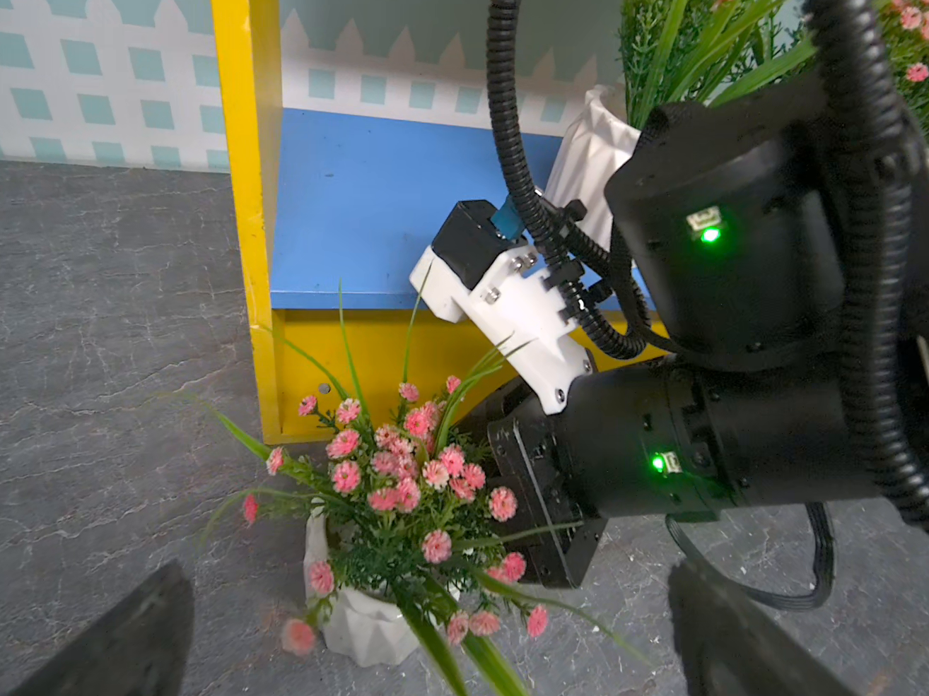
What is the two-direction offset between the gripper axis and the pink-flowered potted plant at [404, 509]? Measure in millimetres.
8 millimeters left / 43 millimeters down
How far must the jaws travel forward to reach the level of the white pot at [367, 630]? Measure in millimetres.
88 millimeters
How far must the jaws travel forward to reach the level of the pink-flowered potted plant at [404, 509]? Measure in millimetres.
60 millimeters
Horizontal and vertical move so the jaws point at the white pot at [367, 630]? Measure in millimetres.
31 millimeters left / 153 millimeters down
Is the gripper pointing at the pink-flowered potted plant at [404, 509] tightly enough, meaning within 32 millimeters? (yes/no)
No
